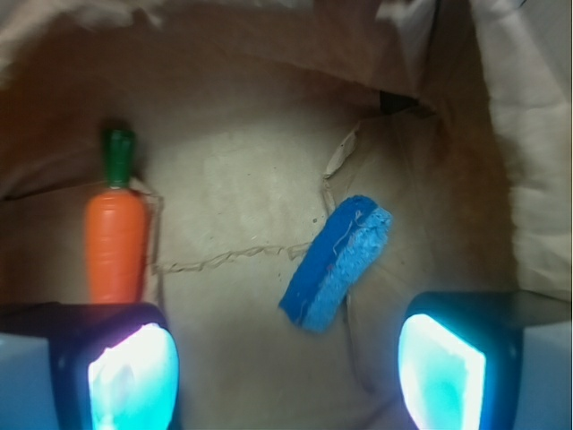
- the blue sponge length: 3 inches
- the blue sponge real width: 1 inch
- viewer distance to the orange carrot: 6 inches
